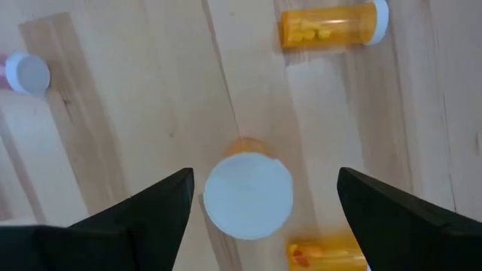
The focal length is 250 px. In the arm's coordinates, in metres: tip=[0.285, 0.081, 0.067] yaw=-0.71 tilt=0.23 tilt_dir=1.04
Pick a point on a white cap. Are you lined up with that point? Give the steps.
White cap: pixel (248, 194)
Going straight down, the gripper lands at: (267, 174)
Gap right in the picture: about -0.008 m
Gap up in the picture: about -0.009 m
Picture right, in the arm's axes = (cos(yaw), sin(yaw)) = (cos(-0.71), sin(-0.71)) = (0.758, -0.652)
Picture up, in the arm's axes = (-sin(yaw), cos(yaw)) = (0.652, 0.758)
Move = gap right * picture right + gap up * picture up = -0.008 * (0.758, -0.652) + (-0.009) * (0.652, 0.758) = (-0.012, -0.002) m
Target = tip + move = (0.285, 0.081) + (-0.012, -0.002) = (0.273, 0.079) m
Distance to move = sqrt((-0.012)^2 + (-0.002)^2) = 0.012 m
Lined up (within 0.02 m)? 0.012 < 0.02, so yes
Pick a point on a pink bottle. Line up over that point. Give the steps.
Pink bottle: pixel (22, 73)
Going straight down, the gripper lands at: (267, 174)
Gap right in the picture: about -0.153 m
Gap up in the picture: about 0.053 m
Picture right, in the arm's axes = (cos(yaw), sin(yaw)) = (cos(-0.71), sin(-0.71)) = (0.758, -0.652)
Picture up, in the arm's axes = (-sin(yaw), cos(yaw)) = (0.652, 0.758)
Move = gap right * picture right + gap up * picture up = -0.153 * (0.758, -0.652) + 0.053 * (0.652, 0.758) = (-0.081, 0.140) m
Target = tip + move = (0.285, 0.081) + (-0.081, 0.140) = (0.204, 0.221) m
Distance to move = sqrt((-0.081)^2 + 0.140^2) = 0.162 m
Already lined up (within 0.02 m)? 0.162 >= 0.02, so no
